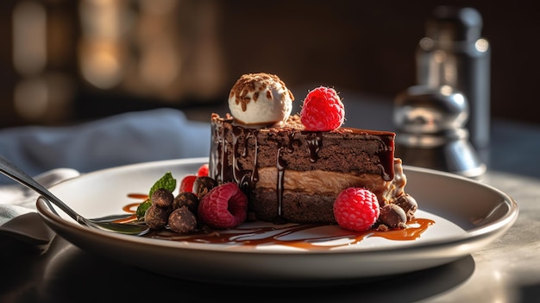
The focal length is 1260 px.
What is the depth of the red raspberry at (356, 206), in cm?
62.2
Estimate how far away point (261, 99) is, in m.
0.663
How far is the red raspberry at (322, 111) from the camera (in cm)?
64.9
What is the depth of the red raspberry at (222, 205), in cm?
62.9
